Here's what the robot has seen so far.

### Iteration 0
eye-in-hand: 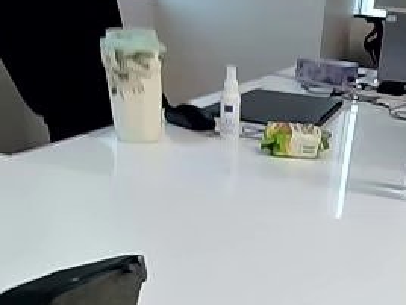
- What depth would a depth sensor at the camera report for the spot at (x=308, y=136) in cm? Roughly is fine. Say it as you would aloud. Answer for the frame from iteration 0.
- Seventy-one centimetres.
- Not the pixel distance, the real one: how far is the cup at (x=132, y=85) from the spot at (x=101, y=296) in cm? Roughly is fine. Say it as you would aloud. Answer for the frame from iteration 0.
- Sixty-four centimetres.

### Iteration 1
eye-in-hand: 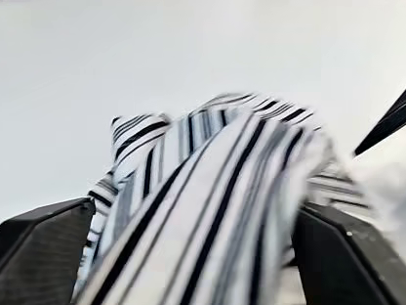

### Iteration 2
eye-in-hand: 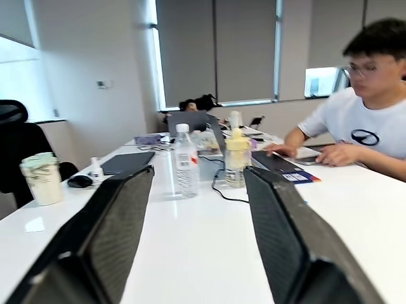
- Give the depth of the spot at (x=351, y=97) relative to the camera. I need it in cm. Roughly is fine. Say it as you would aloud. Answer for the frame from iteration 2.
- Eighty-two centimetres.
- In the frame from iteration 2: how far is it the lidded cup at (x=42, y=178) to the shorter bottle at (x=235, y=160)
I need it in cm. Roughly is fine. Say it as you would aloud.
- Fifty-six centimetres.
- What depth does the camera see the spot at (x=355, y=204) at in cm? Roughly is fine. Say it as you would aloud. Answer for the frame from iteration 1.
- Eighteen centimetres.
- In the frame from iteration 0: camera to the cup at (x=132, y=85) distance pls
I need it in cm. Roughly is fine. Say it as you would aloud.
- Seventy-one centimetres.
